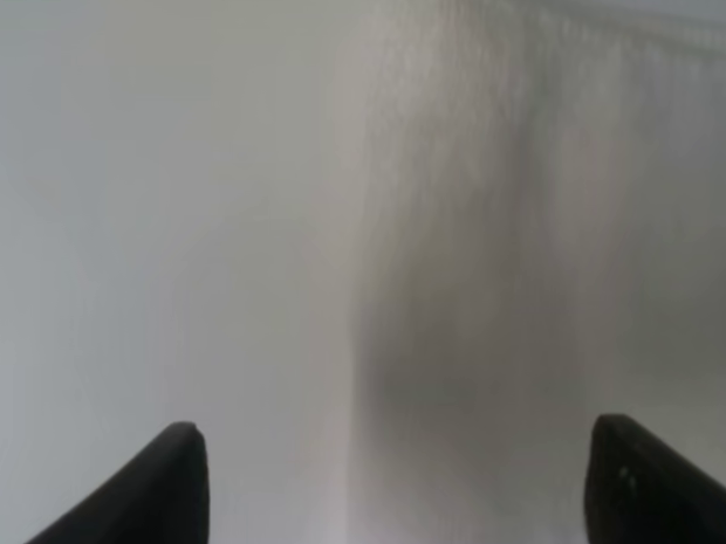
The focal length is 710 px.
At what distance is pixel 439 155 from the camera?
184mm

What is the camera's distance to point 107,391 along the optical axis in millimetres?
177

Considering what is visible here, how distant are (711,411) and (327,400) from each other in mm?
107

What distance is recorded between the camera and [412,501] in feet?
0.63

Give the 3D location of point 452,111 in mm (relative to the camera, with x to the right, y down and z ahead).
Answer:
(23, -42, 185)

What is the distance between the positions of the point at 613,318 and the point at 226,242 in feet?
0.34

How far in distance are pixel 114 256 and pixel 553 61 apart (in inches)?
4.81

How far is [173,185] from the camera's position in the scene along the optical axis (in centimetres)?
17.6

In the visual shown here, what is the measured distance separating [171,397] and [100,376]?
1.8cm

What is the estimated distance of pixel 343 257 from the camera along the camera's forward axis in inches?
7.18

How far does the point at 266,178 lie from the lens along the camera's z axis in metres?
0.18

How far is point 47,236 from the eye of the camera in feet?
0.56

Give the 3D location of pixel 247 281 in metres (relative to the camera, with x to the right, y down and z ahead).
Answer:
(-0.029, 0.002, 0.180)

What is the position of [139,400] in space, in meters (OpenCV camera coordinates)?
(-0.055, 0.032, 0.178)

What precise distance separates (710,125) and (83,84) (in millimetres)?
163

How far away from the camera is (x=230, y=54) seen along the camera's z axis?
0.18m

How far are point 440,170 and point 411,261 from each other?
2.5 cm

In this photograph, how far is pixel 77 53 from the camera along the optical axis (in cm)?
17.0
